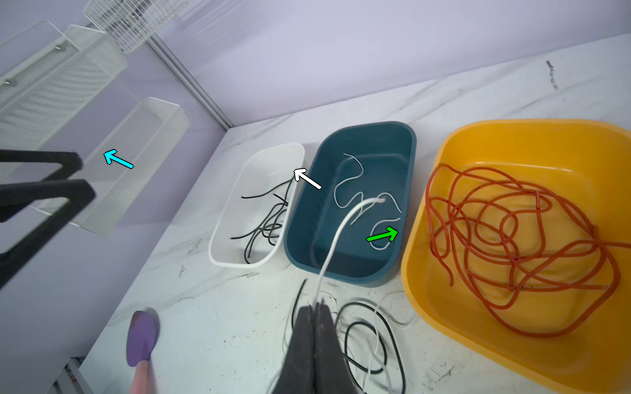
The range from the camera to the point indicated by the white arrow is 49.2 centimeters.
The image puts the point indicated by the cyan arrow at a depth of 54.3 centimeters.
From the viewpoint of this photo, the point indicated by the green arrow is 31.8 centimeters away.
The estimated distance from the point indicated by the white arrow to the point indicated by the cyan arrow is 47.4 centimeters.
